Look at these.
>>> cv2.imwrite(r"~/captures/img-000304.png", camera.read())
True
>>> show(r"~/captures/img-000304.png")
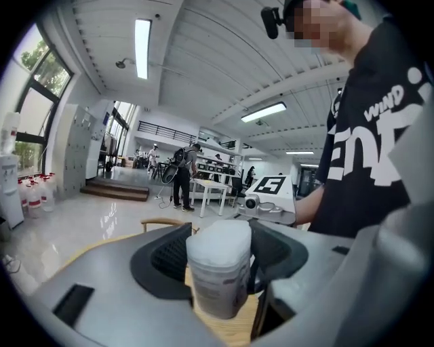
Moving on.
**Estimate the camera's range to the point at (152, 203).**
223cm

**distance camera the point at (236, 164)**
419cm

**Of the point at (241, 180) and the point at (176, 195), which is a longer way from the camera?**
the point at (241, 180)

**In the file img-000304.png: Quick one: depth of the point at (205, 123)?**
345cm

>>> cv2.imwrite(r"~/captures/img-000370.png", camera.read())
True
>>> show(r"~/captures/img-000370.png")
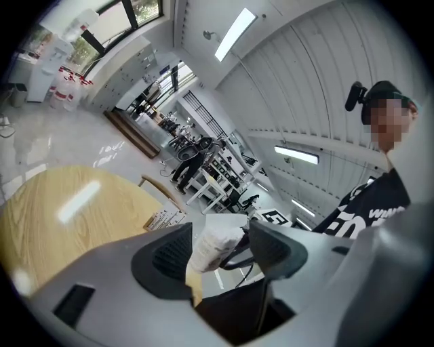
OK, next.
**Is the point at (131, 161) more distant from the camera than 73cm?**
yep

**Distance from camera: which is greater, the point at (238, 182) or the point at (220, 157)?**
the point at (238, 182)

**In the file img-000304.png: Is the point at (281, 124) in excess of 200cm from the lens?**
yep

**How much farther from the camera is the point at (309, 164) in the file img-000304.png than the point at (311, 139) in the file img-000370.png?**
272cm

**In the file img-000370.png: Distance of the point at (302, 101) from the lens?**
126cm

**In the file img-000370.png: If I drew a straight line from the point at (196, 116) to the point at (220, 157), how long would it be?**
246cm

